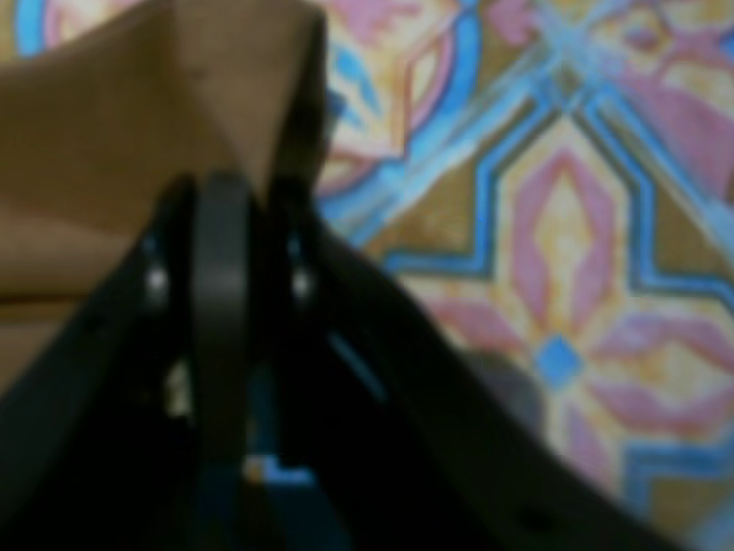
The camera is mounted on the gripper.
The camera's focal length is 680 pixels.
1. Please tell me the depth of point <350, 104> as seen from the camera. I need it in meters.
0.149 m
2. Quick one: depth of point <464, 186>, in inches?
6.1 in
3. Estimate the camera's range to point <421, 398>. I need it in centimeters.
7.3 cm
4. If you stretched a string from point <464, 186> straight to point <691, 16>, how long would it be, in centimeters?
7.1 cm
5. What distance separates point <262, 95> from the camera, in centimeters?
11.4 cm
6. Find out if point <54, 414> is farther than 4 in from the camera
nope
